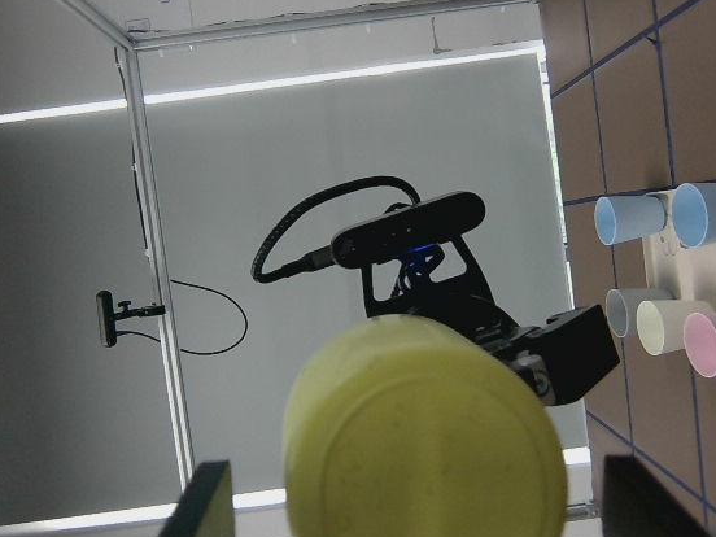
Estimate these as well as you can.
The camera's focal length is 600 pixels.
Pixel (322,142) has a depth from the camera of 2.33 m.
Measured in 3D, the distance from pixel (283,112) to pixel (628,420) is 1.69 m.
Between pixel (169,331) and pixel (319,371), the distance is 1.19 m.
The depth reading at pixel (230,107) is 2.33 m.
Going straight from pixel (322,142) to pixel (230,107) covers 0.38 m.
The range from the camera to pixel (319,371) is 0.18 m.
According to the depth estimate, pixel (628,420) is 1.16 m from the camera.
